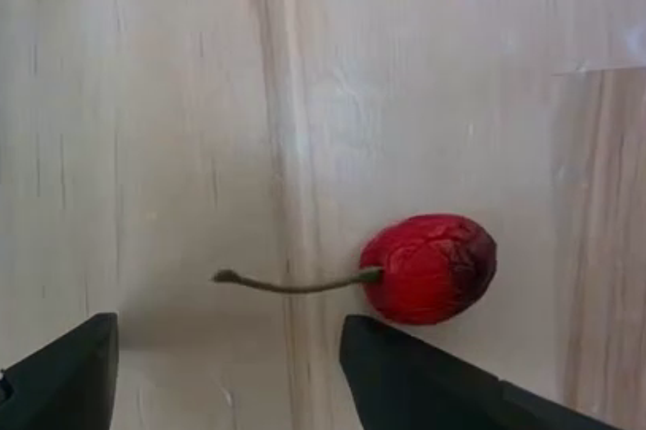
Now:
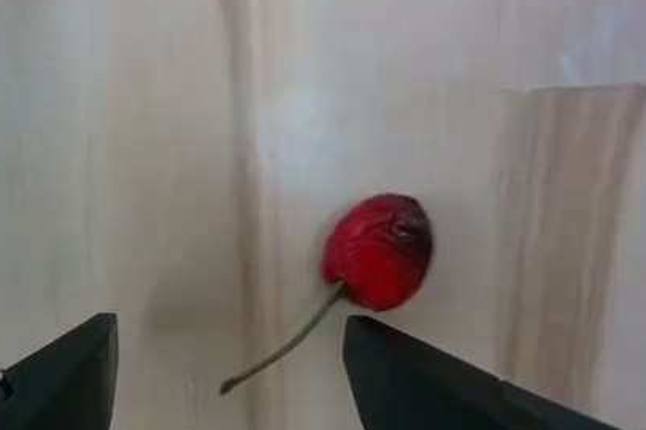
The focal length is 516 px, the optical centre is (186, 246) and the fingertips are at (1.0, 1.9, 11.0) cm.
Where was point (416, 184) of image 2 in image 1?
[466, 179]
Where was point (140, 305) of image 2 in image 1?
[170, 311]
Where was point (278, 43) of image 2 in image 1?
[316, 33]
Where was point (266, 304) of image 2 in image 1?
[308, 309]
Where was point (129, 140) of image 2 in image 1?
[157, 141]
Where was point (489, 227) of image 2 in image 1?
[546, 222]
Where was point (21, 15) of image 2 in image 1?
[41, 13]
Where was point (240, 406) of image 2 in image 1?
[284, 414]
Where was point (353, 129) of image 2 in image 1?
[397, 122]
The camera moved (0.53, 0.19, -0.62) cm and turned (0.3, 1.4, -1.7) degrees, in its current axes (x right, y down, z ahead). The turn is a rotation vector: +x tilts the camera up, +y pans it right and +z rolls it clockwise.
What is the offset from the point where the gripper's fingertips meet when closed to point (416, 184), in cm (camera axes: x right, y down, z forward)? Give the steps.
Match in image 1: (466, 179)
Lens distortion: small
Without the rotation = (466, 179) rotated by (-0.3, -1.4, 1.7) degrees = (452, 191)
Disparity in x = 452 - 416 = 36 px
Pixels from centre = 452 - 186 = 266 px
Depth = (focal length * move right - pixels from centre * move ahead) / disparity = (516 * 0.53 - 266 * (-0.62)) / 36 = (273.48 - (-164.92)) / 36 = 438.4 / 36 = 12.2 cm
Right of the camera = (x - centre x) * depth / focal length = (416 - 186) * 12.2 / 516 = 5.4 cm
Down from the camera = (y - centre y) * depth / focal length = (184 - 246) * 12.2 / 516 = -1.5 cm
Offset = (right, down, depth) - fingertips = (5.4, -1.5, 12.2) - (1.0, 1.9, 11.0) = (4.4, -3.4, 1.2) cm
Would the fingertips close on that exact spot? no
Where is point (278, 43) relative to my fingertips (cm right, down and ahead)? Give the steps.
Match in image 1: (316, 33)
Lens distortion: small
Without the rotation = (316, 33) rotated by (-0.3, -1.4, 1.7) degrees = (309, 41)
Disparity in x = 309 - 278 = 31 px
Pixels from centre = 309 - 186 = 123 px
Depth = (focal length * move right - pixels from centre * move ahead) / disparity = (516 * 0.53 - 123 * (-0.62)) / 31 = (273.48 - (-76.26)) / 31 = 349.74 / 31 = 11.3 cm
Right of the camera = (x - centre x) * depth / focal length = (278 - 186) * 11.3 / 516 = 2.0 cm
Down from the camera = (y - centre y) * depth / focal length = (43 - 246) * 11.3 / 516 = -4.4 cm
Offset = (right, down, depth) - fingertips = (2.0, -4.4, 11.3) - (1.0, 1.9, 11.0) = (1.0, -6.3, 0.3) cm
Would the fingertips close on that exact spot? no
